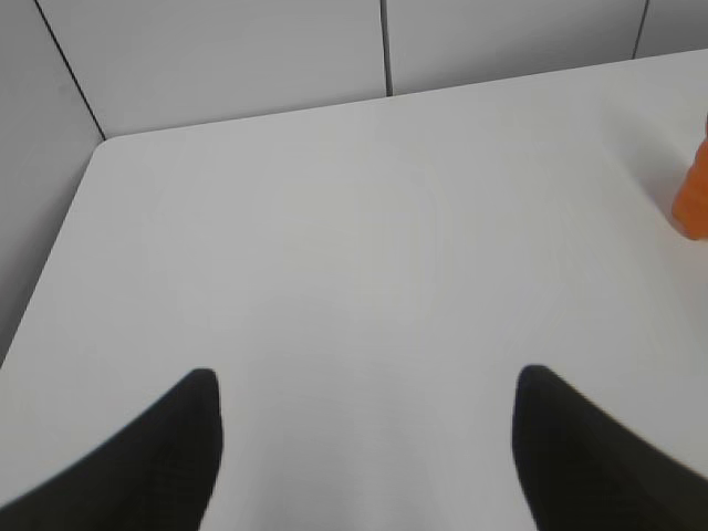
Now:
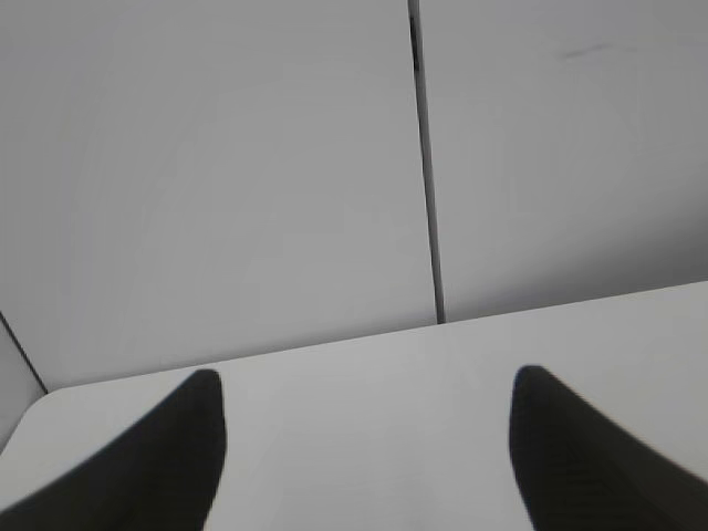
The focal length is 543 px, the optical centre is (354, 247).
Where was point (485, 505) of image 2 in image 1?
[401, 170]
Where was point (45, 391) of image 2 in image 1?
[103, 136]
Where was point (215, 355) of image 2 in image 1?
[226, 114]
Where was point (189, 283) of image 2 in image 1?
[207, 52]
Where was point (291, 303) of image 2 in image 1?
[281, 73]
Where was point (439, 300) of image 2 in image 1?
[388, 78]
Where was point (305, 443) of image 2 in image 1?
[294, 150]
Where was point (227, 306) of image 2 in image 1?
[234, 73]
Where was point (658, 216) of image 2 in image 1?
[547, 14]
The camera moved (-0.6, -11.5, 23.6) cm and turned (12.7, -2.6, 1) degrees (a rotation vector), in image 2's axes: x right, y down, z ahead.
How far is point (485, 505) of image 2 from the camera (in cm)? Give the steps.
In image 1: (401, 170)
Lens distortion: small
With the camera's turn undone = (401, 170) rotated by (-12.7, 2.6, -1) degrees = (425, 290)
Shift in y = 290 − 505 = -215 px
Pixels from centre = 290 − 247 = 43 px
Depth = (focal length × move down − pixels from centre × move ahead) ÷ shift = (543 × (-11.5) − 43 × 23.6) ÷ (-215) = (-6244.5 − 1014.8) ÷ (-215) = -7259.3 ÷ (-215) = 33.8 cm
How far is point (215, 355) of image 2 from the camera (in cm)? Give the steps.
In image 1: (226, 114)
Lens distortion: small
With the camera's turn undone = (226, 114) rotated by (-12.7, 2.6, -1) degrees = (254, 240)
Shift in y = 240 − 355 = -115 px
Pixels from centre = 240 − 247 = -7 px
Depth = (focal length × move down − pixels from centre × move ahead) ÷ shift = (543 × (-11.5) − (-7) × 23.6) ÷ (-115) = (-6244.5 − (-165.2)) ÷ (-115) = -6079.3 ÷ (-115) = 52.9 cm
